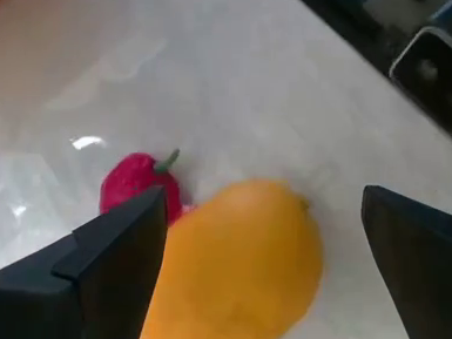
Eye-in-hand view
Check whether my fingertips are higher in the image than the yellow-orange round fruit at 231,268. yes
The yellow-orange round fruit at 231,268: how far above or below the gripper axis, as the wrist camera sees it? down 2.6 cm
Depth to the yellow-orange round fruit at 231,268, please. 12.4 cm
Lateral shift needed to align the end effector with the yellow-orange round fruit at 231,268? left 1.1 cm
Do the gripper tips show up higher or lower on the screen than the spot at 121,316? higher
